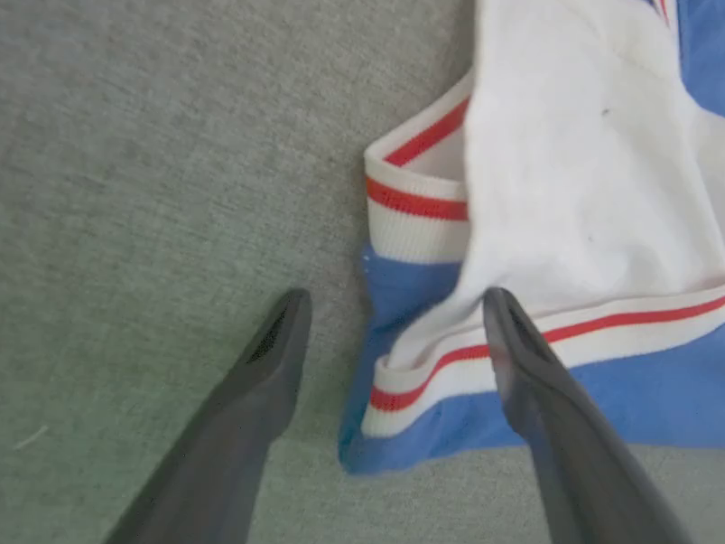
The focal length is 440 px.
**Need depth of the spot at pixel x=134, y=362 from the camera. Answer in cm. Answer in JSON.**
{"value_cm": 9.2}

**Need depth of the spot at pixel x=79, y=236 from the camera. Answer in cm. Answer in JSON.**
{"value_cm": 8.4}

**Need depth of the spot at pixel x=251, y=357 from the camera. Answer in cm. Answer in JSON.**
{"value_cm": 8.6}

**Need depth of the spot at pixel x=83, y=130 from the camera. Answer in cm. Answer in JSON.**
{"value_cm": 8.2}

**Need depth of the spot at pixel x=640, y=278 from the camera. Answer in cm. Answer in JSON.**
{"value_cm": 13.7}

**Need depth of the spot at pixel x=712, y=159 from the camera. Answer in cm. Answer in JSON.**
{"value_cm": 14.5}

